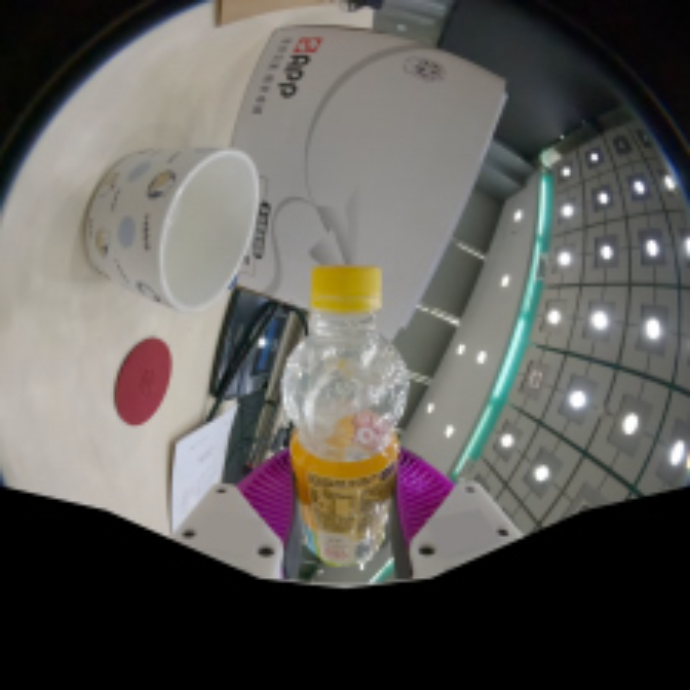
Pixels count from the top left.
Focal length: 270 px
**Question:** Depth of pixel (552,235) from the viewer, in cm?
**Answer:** 251.4

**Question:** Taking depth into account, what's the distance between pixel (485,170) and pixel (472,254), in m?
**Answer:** 1.723

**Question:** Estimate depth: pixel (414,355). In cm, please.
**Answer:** 532.1

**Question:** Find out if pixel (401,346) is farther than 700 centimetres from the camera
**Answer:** No.

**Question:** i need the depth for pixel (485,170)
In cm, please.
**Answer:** 327.5

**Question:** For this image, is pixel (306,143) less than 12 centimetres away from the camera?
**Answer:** No.

